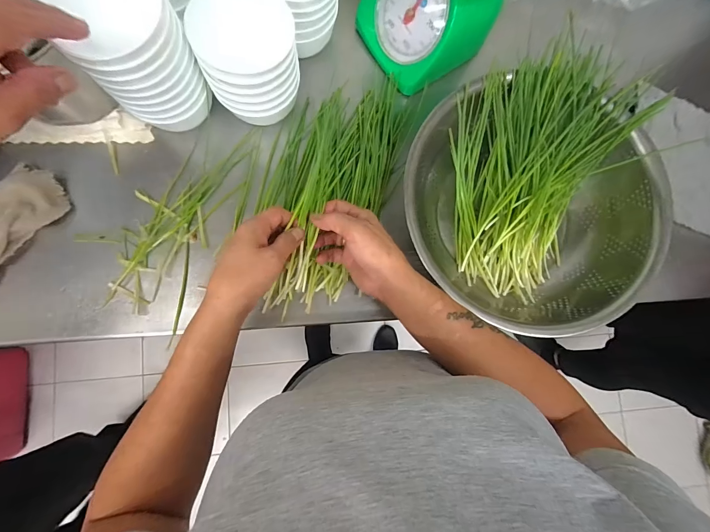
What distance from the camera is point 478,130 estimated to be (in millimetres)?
408

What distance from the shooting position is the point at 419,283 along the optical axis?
32.2 centimetres

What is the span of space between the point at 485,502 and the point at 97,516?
0.985ft

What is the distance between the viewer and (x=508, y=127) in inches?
15.75

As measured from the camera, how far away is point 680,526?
0.19m

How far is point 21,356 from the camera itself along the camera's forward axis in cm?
110.9

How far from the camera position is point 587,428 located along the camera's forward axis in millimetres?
291

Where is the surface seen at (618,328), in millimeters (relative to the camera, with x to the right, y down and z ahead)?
(651, 154, 818)

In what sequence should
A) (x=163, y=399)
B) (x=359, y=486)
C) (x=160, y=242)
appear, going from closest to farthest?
1. (x=359, y=486)
2. (x=163, y=399)
3. (x=160, y=242)

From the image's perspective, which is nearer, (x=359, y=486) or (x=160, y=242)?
(x=359, y=486)

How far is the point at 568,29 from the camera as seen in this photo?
1.203 ft

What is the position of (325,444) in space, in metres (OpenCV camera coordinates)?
(-0.018, 0.108, 0.200)

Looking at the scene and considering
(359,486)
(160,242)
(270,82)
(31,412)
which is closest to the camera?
(359,486)

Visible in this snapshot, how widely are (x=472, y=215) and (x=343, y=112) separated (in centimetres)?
22.5

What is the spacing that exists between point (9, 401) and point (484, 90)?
1615 mm

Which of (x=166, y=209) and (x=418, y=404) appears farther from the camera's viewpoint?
(x=166, y=209)

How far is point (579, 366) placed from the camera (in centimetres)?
105.9

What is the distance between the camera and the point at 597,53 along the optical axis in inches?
14.66

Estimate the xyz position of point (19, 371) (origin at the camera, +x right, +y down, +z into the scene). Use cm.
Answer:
(-113.1, 35.6, 111.5)

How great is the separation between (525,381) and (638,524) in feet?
0.46

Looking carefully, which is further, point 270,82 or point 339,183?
point 339,183

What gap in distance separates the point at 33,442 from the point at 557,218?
5.762 feet

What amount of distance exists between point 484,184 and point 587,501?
34.4cm
